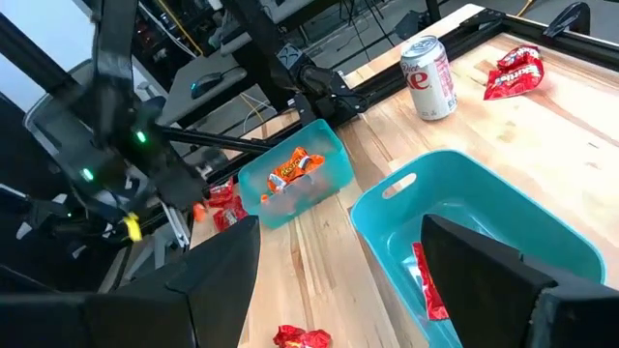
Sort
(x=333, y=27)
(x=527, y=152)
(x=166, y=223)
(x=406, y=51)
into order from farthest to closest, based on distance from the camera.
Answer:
(x=333, y=27) → (x=166, y=223) → (x=406, y=51) → (x=527, y=152)

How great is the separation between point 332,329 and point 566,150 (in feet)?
1.154

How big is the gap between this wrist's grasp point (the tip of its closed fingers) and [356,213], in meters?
0.257

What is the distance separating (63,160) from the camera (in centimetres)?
42.2

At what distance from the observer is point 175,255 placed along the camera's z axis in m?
2.063

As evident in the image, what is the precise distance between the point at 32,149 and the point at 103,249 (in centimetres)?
169.8

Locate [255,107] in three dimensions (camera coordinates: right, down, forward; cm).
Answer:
(-59.3, -65.6, 311.6)

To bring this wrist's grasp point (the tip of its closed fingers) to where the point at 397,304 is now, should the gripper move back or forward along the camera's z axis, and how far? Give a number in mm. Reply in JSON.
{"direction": "forward", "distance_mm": 238}

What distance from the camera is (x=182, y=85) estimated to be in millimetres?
1245

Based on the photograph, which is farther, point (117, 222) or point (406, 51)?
point (117, 222)

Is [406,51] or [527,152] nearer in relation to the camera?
[527,152]

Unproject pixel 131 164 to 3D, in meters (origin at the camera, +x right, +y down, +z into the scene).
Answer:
(-0.268, -0.013, 0.453)

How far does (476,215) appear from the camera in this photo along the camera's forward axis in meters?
0.364

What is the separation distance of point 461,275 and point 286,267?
401mm

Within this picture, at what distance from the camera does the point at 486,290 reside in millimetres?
72

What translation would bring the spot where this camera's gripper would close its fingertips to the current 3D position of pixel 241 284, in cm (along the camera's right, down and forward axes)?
(-3.1, 1.2, -2.3)

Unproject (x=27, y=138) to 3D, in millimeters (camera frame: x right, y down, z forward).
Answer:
(-1724, -210, 1858)

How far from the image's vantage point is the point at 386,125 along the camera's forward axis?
57.3 centimetres

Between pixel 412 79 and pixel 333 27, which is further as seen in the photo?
pixel 333 27

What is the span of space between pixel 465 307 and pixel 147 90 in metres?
3.564

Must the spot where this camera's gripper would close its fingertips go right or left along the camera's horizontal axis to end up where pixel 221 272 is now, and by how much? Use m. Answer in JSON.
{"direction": "left", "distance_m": 0.032}

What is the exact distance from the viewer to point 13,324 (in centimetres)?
3.5

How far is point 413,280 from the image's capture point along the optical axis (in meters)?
0.353

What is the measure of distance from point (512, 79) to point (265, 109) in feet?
8.822

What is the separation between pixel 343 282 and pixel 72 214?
60.7 centimetres

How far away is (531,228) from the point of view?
0.285m

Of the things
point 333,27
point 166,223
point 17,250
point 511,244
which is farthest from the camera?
point 333,27
